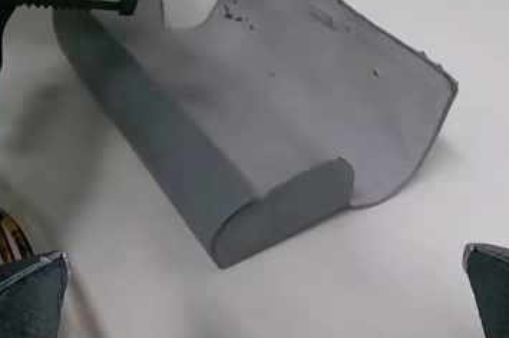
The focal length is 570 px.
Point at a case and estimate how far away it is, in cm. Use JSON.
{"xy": [248, 109], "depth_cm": 25.7}
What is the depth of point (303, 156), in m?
0.24
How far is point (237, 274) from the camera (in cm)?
19.8
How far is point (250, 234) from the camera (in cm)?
19.4
